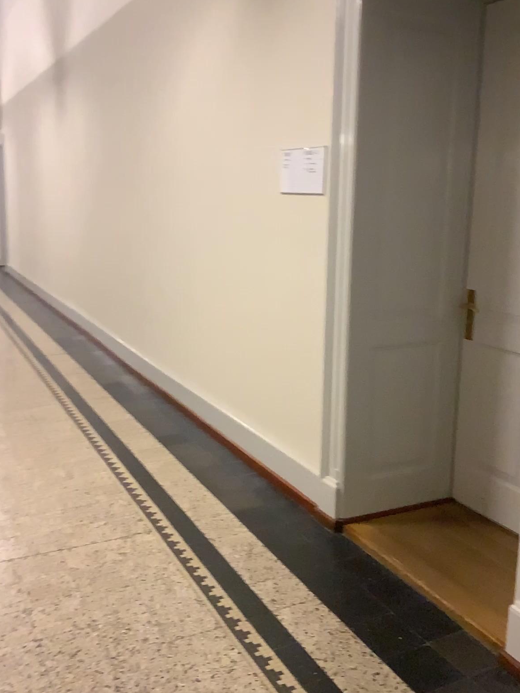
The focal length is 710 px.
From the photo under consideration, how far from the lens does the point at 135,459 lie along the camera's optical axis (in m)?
4.09

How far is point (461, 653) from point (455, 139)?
212 centimetres

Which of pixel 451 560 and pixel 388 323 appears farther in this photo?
pixel 388 323

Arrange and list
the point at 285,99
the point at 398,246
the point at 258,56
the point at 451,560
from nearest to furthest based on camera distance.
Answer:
1. the point at 451,560
2. the point at 398,246
3. the point at 285,99
4. the point at 258,56

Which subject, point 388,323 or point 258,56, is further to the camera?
point 258,56

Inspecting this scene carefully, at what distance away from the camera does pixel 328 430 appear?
3208 mm

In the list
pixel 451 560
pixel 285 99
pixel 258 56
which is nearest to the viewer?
pixel 451 560

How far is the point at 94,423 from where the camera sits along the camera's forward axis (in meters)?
4.69

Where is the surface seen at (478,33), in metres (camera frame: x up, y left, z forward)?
(1.38, -0.96, 3.07)

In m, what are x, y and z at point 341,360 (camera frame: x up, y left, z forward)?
(-0.06, -0.36, 3.12)

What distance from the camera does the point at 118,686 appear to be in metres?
2.24

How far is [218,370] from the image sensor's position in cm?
433

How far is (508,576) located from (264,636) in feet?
3.36

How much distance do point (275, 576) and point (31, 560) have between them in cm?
101

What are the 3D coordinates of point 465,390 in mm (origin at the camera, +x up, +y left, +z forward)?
(-204, -965, 3336)

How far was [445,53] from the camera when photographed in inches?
120

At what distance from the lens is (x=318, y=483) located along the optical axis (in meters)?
3.32

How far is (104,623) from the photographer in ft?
8.38

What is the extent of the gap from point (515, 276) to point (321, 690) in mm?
1768

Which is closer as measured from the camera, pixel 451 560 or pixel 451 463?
pixel 451 560

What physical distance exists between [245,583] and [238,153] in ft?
7.54

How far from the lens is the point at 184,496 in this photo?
3610 millimetres

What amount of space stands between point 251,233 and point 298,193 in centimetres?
55
